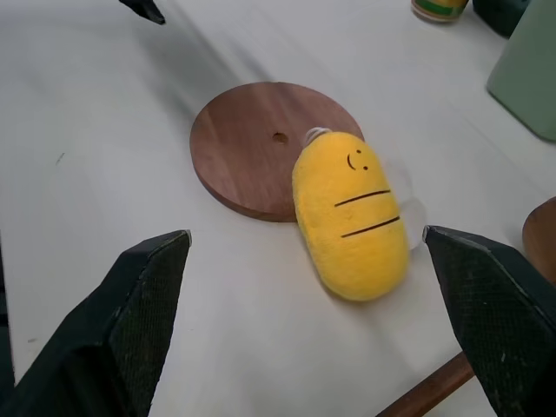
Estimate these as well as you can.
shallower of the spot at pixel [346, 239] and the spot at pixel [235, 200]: the spot at pixel [346, 239]
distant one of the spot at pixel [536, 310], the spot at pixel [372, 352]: the spot at pixel [372, 352]
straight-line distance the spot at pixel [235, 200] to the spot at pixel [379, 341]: 13cm
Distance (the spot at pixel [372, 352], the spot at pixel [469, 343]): 15cm
